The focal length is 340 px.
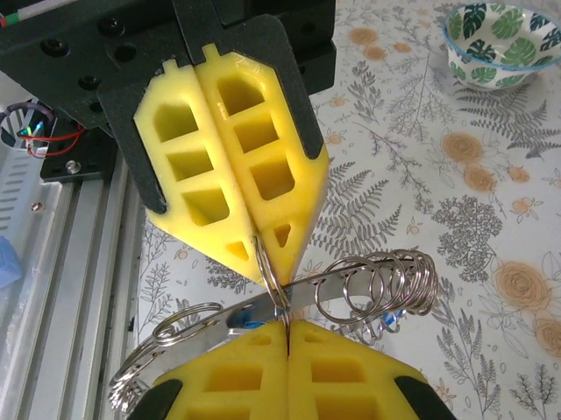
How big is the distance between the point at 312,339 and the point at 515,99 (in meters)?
0.427

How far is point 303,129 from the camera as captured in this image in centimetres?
8.9

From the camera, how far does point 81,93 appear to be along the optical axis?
0.108m

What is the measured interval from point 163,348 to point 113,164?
11.48 inches

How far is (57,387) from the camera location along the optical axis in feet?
0.801

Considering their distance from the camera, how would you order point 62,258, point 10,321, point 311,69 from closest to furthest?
point 311,69
point 10,321
point 62,258

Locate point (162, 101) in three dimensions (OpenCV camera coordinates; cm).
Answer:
(-3.1, -2.8, 8.8)

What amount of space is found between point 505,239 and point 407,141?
0.132m

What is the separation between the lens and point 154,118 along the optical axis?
8.9cm

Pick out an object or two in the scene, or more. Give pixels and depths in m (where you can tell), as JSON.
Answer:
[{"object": "keyring", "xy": [377, 289]}, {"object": "tablecloth", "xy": [456, 227], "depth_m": 0.300}]

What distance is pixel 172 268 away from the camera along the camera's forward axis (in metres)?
0.290

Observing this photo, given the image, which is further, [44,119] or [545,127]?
[44,119]

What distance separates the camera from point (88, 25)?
0.293 feet

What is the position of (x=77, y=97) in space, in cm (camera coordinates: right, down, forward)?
(-6.6, -3.6, 10.9)

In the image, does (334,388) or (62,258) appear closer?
(334,388)

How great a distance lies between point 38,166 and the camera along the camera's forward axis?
355mm

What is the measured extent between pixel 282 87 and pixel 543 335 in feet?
0.922

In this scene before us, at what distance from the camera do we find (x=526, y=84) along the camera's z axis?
1.299ft
